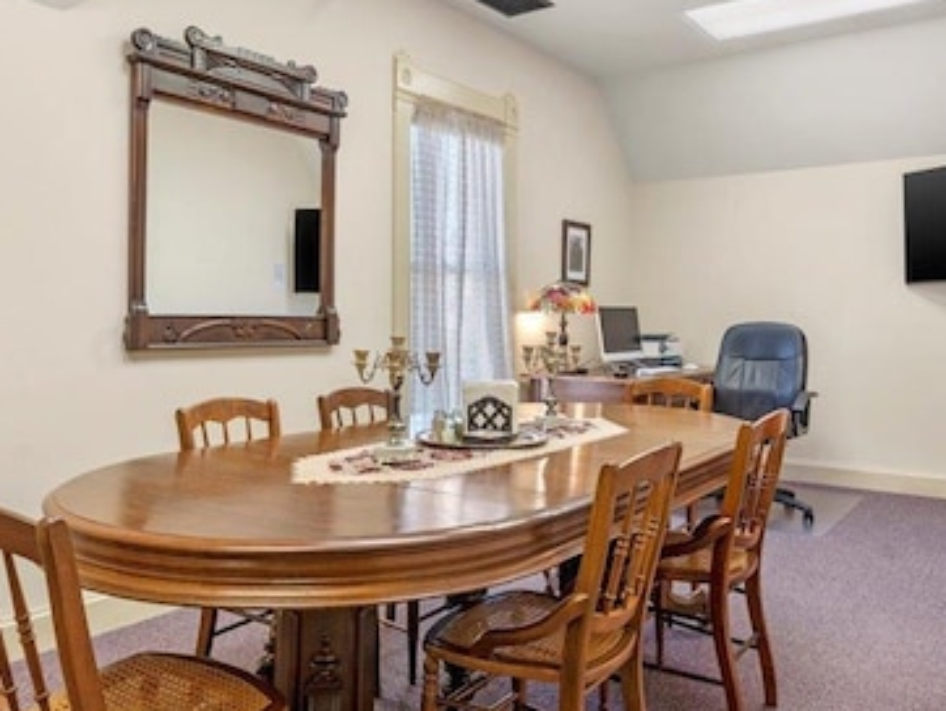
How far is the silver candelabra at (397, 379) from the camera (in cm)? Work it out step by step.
Edge pixels: (395, 336), (395, 464)
Actual size: about 33.3 cm
Apparent size = 464 - 336 = 128 px
Focal length: about 840 px
Depth = focal length * actual size / apparent size = 840 * 33.3 / 128 = 218.5 cm
